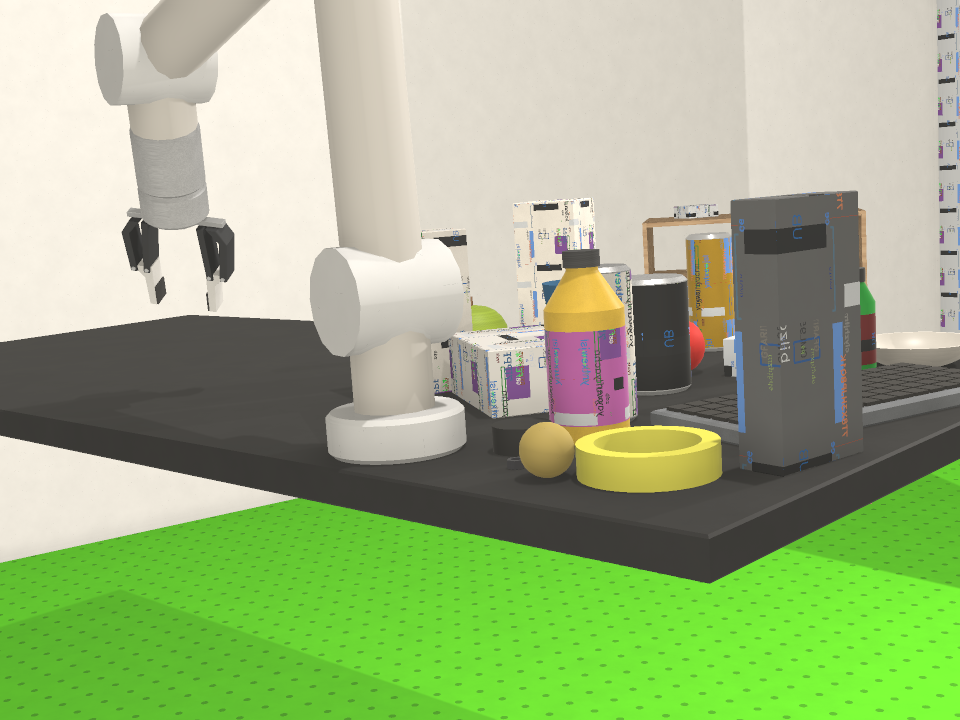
Ranking the bottle at (x=586, y=349) and the box at (x=797, y=330) by distance from the camera, which comes out farther?

The bottle

How do the can at (x=711, y=286) and the ball at (x=546, y=449) compare, which is closer to the camera?

The ball

Distance of pixel (x=87, y=543) from the lens? Report lengths in centimeters.

~325.7 cm

Pick the farther one: pixel (x=19, y=548) or pixel (x=635, y=298).

Pixel (x=19, y=548)

From where this photo was taken, how far away is pixel (x=818, y=278)? Report lengths in centimeters.

~84.8 cm

